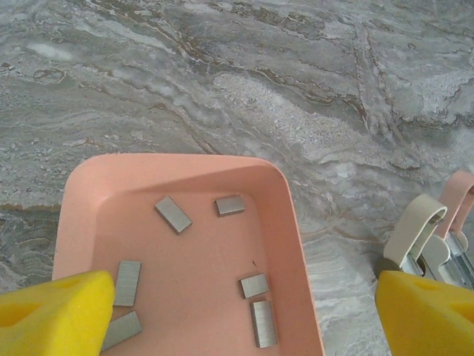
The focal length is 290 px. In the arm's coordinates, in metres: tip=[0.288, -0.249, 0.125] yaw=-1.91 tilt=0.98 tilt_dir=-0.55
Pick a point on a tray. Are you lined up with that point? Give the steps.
Tray: pixel (191, 307)
Spot straight below the gripper: (195, 312)
Error right in the picture ≈ -0.003 m
Error up in the picture ≈ 0.003 m
Picture right, in the arm's axes = (cos(yaw), sin(yaw)) = (cos(-1.91), sin(-1.91)) = (-0.333, -0.943)
Picture up, in the arm's axes = (-sin(yaw), cos(yaw)) = (0.943, -0.333)
Move = error right × picture right + error up × picture up = -0.003 × (-0.333, -0.943) + 0.003 × (0.943, -0.333) = (0.004, 0.002) m
Target = tip + move = (0.288, -0.249) + (0.004, 0.002) = (0.292, -0.247) m
Distance to move = √(0.004² + 0.002²) = 0.004 m
Lined up (within 0.02 m)? 0.004 < 0.02, so yes
